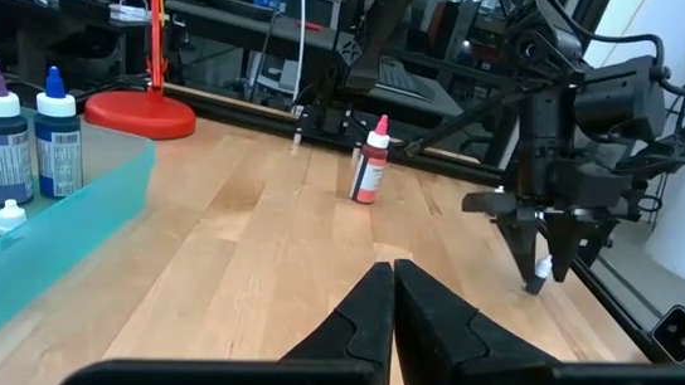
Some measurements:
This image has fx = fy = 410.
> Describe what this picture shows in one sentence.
A wooden work table holds several small bottles, some in a teal tray on the left, while a black robot arm on the right has its gripper around a small bottle.
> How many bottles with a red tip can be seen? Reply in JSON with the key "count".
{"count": 1}
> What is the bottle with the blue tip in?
The teal tray
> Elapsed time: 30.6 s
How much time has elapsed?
30.6 s
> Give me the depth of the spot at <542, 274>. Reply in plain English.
The distance from the camera to the spot at <542, 274> is 44.1 centimeters.
